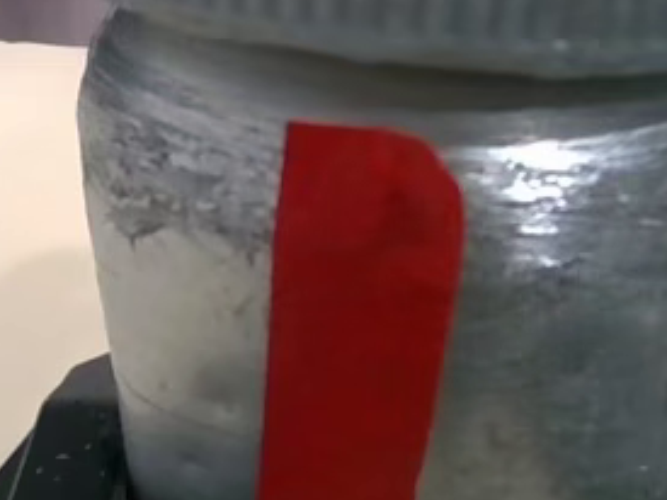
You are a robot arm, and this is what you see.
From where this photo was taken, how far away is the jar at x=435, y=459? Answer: 58 mm
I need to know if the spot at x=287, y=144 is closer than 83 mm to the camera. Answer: yes
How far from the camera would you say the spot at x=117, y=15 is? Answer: 62 mm
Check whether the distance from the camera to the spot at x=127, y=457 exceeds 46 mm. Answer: yes
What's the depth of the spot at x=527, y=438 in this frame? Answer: 58 mm
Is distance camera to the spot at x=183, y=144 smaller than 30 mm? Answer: no
